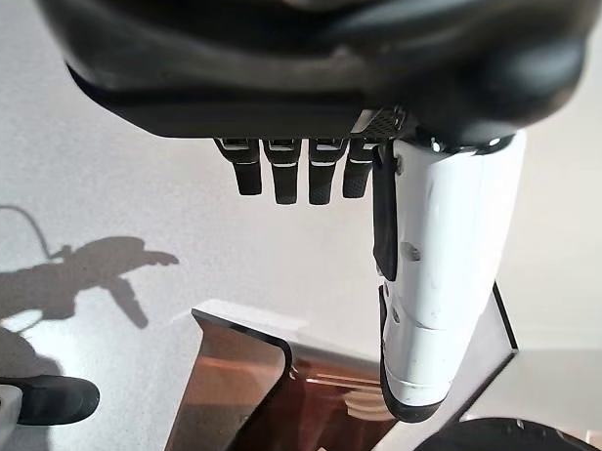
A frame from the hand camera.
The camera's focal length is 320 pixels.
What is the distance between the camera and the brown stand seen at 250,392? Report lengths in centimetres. The scene depth at the brown stand seen at 250,392 is 68.4 cm.
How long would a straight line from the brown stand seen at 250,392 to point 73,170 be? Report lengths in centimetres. Straight-line distance, the brown stand seen at 250,392 to point 73,170: 55.4 cm.
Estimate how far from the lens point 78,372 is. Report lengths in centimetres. In camera coordinates, point 78,372 has a depth of 50.9 cm.
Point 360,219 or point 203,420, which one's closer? Between point 203,420 and point 360,219, the one that comes first in depth is point 203,420.
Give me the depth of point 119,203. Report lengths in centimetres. The estimated depth of point 119,203 from the camera is 59.3 cm.
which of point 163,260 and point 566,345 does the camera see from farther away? In terms of distance to the camera, between point 163,260 and point 566,345 the larger belongs to point 566,345.
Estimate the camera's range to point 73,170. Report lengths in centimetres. The picture puts point 73,170 at a depth of 55.7 cm.
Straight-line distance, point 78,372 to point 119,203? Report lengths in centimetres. The real-world distance between point 78,372 and point 119,203 is approximately 28.7 cm.
